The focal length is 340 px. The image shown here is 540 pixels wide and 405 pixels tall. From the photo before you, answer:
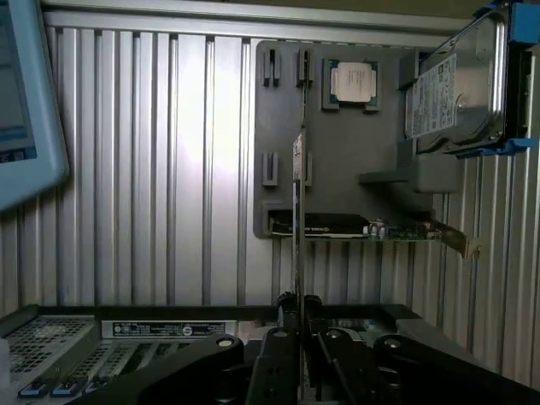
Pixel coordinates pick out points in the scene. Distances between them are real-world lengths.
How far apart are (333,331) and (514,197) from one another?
1.318 feet

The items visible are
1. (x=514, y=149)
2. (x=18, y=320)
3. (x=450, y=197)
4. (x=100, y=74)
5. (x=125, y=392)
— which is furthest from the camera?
(x=450, y=197)

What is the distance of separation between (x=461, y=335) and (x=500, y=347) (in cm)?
5.2

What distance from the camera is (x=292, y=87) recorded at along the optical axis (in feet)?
1.21

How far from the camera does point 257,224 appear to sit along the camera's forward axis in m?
0.38

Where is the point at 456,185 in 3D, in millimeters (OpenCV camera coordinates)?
(137, -12, 245)

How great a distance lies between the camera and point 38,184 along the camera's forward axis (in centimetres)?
32.1

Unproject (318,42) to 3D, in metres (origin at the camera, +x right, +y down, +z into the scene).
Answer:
(0.055, -0.181, 0.381)

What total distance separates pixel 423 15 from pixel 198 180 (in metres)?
0.32

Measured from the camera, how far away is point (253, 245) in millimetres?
379

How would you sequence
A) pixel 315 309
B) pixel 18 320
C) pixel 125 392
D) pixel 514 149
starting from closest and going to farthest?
pixel 125 392
pixel 315 309
pixel 514 149
pixel 18 320

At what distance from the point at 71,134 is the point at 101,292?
17.4 centimetres

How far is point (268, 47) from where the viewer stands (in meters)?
0.35

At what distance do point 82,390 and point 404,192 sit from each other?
356mm

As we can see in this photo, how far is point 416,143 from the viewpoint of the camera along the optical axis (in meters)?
0.35

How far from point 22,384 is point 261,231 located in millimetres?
239

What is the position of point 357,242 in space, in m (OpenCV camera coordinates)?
(0.101, 0.046, 0.389)

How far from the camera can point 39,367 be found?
0.26 metres

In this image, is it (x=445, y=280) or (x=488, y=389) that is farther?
(x=445, y=280)

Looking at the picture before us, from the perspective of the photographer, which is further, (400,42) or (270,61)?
(400,42)

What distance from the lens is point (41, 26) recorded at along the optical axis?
33.1 cm

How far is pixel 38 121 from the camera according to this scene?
320mm
